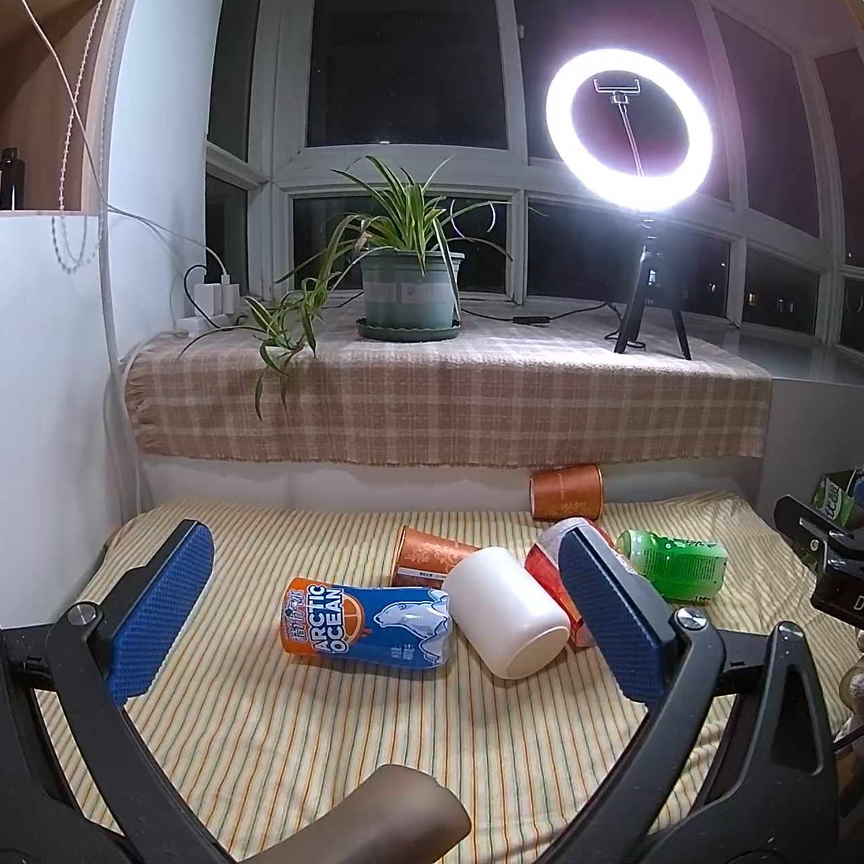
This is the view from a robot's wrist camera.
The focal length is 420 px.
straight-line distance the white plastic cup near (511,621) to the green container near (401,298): 404 millimeters
